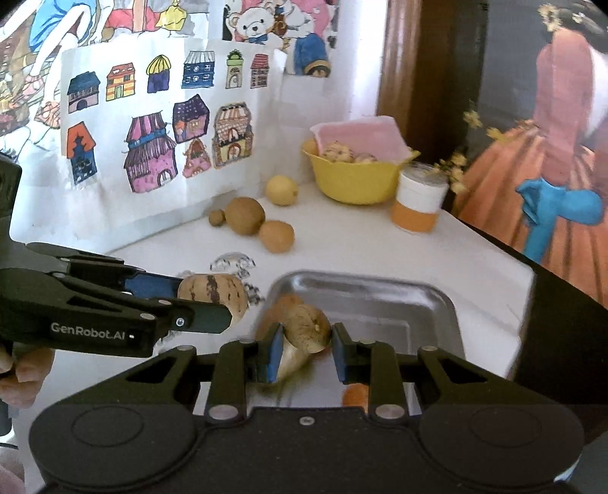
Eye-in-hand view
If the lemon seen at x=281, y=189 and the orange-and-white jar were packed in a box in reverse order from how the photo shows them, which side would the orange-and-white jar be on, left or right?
Left.

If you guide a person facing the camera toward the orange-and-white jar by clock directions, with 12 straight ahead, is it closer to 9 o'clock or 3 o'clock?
9 o'clock.

